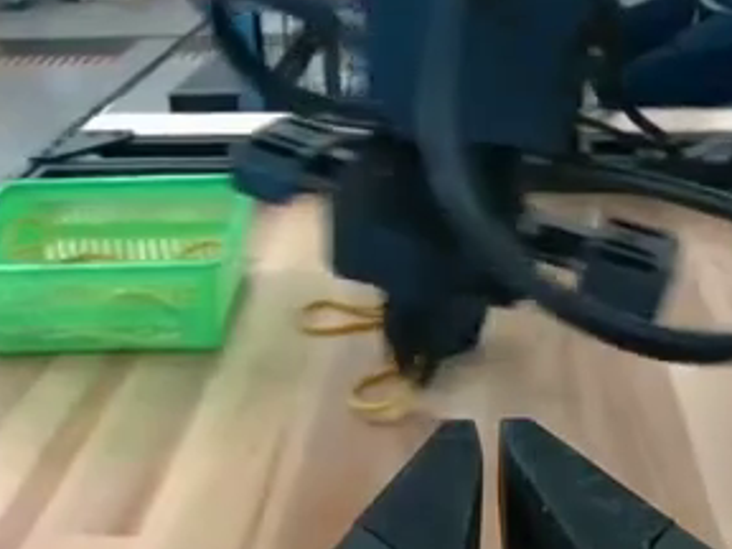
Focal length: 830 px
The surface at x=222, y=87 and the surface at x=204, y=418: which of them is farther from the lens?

surface at x=222, y=87

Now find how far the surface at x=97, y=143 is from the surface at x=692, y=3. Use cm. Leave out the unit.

154.1

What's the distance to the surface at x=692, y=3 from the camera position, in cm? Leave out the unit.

179.1

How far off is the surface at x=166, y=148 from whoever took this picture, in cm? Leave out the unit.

66.3

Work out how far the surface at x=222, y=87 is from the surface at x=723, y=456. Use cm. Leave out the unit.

187.4

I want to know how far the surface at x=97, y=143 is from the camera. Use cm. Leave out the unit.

66.2

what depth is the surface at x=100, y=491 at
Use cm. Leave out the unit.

34.1

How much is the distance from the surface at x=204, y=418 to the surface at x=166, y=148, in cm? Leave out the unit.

33.7

